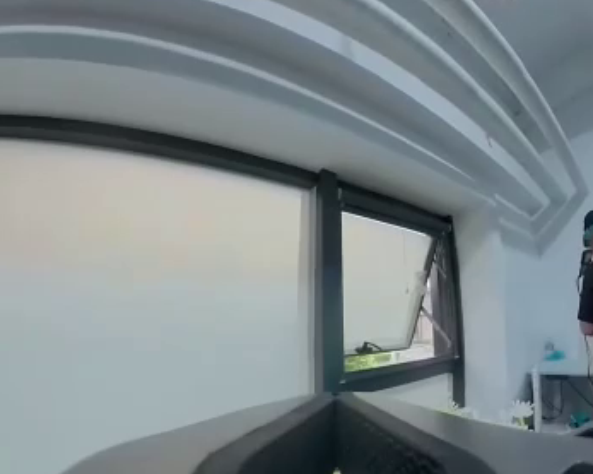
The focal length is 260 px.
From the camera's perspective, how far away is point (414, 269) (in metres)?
1.460

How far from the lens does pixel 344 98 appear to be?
0.951m

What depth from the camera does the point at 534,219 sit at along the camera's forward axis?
5.312ft

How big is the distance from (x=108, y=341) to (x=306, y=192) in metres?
0.935

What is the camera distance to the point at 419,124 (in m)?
1.059

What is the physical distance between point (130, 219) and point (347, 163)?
834 millimetres

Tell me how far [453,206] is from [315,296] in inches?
38.95

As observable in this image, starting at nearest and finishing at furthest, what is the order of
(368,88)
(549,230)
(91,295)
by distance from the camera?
(91,295)
(368,88)
(549,230)

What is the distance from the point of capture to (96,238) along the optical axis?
756mm

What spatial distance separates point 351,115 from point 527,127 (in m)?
2.056

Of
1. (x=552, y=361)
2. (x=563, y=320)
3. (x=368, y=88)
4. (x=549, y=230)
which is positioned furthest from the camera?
(x=549, y=230)

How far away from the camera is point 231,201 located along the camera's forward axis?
994 millimetres

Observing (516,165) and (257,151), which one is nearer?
(257,151)

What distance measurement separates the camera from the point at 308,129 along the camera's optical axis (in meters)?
0.871

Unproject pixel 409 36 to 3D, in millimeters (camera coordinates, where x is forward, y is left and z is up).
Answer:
(681, -334, 649)

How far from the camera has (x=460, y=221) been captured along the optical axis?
140.1 centimetres

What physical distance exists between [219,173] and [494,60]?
110.4 centimetres

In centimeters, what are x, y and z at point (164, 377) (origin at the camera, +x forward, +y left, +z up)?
(72.1, 43.3, -43.4)

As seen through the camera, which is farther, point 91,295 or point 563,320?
point 563,320

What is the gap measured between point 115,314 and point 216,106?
71.2 centimetres

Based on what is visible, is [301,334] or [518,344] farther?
[518,344]

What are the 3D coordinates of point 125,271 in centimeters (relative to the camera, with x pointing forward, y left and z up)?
(76.9, 55.6, -9.8)

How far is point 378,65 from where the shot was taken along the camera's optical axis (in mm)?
870
